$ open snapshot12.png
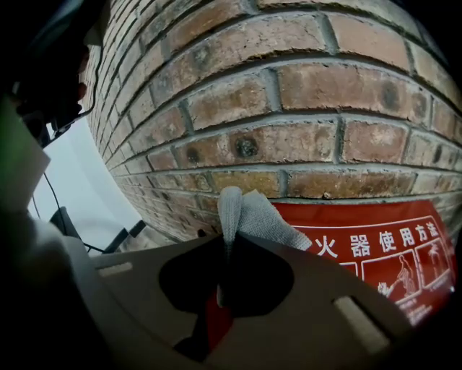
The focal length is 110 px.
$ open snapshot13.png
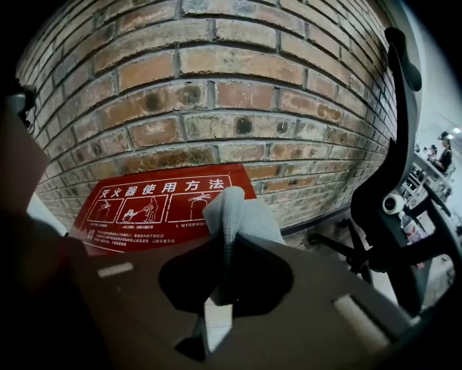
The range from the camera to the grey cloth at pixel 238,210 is 101 millimetres.
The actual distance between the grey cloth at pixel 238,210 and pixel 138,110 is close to 243 millimetres.
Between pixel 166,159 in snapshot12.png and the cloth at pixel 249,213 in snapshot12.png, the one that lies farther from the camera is pixel 166,159 in snapshot12.png.
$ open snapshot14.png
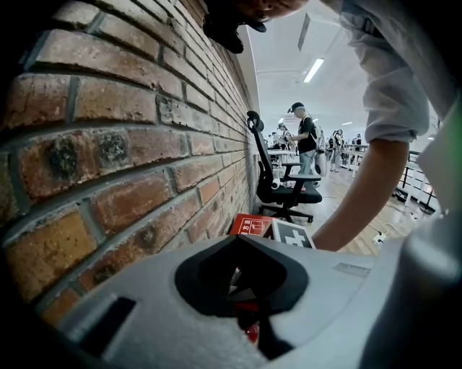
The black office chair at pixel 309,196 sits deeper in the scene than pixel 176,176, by 598 millimetres.
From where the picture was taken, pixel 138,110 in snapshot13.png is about 144 millimetres away.
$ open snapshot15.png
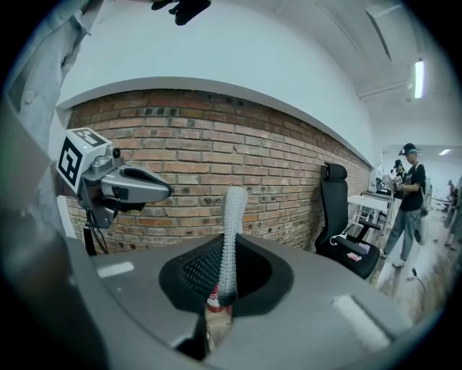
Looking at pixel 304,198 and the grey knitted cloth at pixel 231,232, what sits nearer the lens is the grey knitted cloth at pixel 231,232.
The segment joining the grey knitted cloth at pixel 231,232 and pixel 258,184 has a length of 606 millimetres.
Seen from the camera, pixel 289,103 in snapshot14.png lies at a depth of 3081 millimetres.
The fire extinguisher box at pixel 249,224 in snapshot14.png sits 431 millimetres from the camera.
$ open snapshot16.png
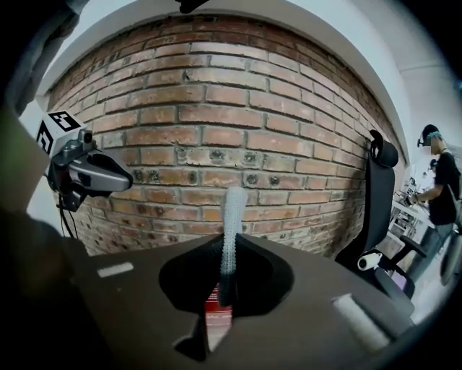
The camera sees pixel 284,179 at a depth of 340 millimetres.
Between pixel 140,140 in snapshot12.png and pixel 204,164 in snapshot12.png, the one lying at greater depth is pixel 140,140 in snapshot12.png.
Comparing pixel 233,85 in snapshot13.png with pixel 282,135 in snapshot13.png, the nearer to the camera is pixel 233,85 in snapshot13.png.
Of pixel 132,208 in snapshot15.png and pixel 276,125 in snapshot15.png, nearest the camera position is pixel 132,208 in snapshot15.png.
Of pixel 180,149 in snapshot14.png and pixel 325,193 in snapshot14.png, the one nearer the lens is pixel 180,149 in snapshot14.png.
